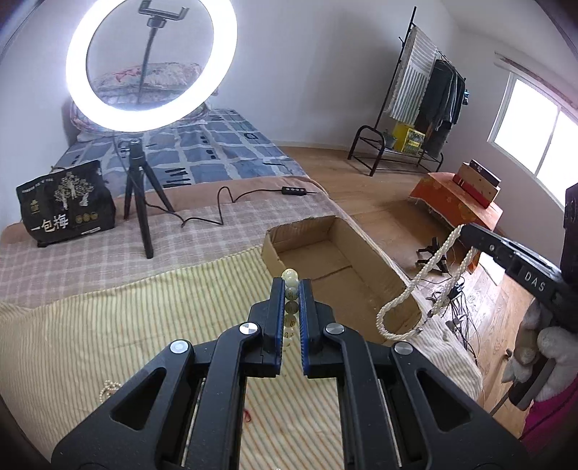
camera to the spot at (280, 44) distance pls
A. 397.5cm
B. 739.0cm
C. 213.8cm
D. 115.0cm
D. 115.0cm
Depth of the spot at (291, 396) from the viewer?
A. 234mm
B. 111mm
A. 234mm
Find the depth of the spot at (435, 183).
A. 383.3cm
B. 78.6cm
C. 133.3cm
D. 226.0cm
C. 133.3cm
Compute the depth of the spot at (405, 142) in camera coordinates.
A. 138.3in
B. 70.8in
B. 70.8in
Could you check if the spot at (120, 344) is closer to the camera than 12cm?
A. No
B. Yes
A. No
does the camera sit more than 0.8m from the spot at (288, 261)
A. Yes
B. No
B. No
